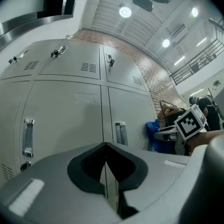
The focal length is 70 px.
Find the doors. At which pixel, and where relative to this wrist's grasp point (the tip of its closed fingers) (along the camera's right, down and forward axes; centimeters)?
[66,109], offset (-13.0, -5.9, 5.8)

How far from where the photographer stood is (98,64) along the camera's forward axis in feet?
0.94

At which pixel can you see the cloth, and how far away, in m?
(153, 130), 0.253 m

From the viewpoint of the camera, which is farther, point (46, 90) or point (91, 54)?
point (91, 54)

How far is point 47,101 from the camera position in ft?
0.48

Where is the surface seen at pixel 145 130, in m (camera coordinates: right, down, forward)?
(0.147, 0.081, 0.271)

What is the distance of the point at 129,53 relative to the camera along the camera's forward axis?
189.8 centimetres

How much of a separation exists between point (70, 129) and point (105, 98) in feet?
0.52

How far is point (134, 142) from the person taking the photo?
22.8 cm

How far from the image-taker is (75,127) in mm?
165

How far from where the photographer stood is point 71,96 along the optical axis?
0.608ft

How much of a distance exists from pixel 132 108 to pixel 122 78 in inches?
6.82

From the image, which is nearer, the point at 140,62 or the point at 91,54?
the point at 91,54

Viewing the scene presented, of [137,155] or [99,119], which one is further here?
[99,119]

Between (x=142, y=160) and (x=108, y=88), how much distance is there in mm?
251

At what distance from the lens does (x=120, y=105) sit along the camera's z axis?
0.834ft

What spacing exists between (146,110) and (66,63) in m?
0.44

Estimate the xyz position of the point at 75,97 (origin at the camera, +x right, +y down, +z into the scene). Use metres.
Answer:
(-0.117, -0.046, 0.190)

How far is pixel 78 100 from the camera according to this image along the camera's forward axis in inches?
7.57
